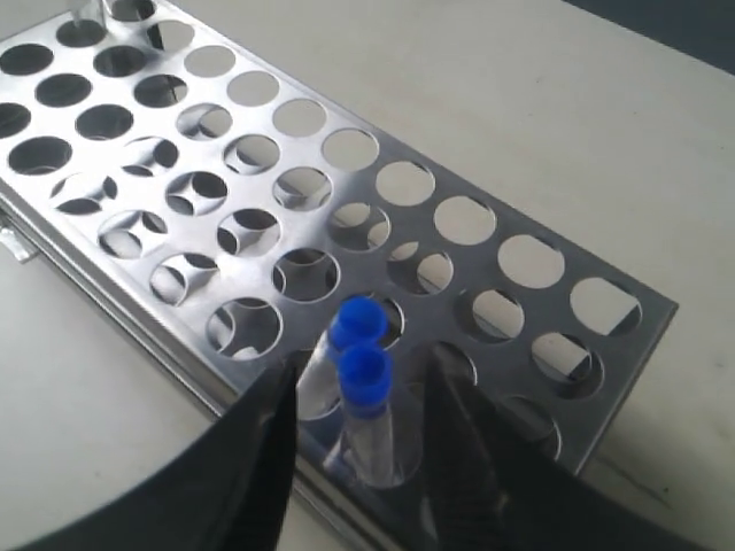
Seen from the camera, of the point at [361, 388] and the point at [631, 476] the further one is the point at [631, 476].
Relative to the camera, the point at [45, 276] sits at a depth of 26.9cm.
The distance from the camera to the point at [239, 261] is 18.1cm.
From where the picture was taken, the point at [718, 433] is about 24.2cm away.
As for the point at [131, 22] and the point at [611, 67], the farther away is the point at [611, 67].
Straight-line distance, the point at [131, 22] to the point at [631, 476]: 28.5cm.
